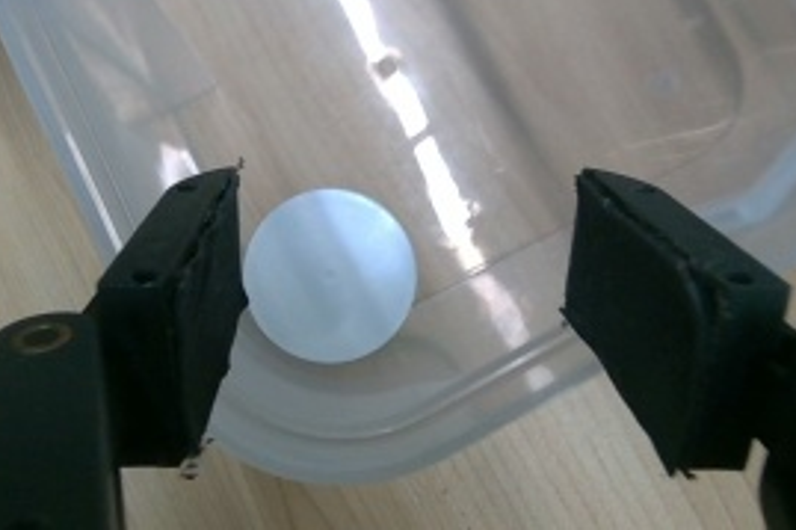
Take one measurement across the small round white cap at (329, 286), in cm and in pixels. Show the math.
Actual size ≈ 3.9 cm
Edge pixels: (329, 190), (329, 362)
Apparent size = 362 − 190 = 172 px
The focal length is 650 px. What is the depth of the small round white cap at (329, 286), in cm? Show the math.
Depth = focal length × actual size / apparent size = 650 × 3.9 / 172 = 14.7 cm
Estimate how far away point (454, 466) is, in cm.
19.9
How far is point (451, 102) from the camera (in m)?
0.209
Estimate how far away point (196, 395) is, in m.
0.075
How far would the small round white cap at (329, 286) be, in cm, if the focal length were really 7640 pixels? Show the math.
Depth = focal length × actual size / apparent size = 7640 × 3.9 / 172 = 173.2 cm
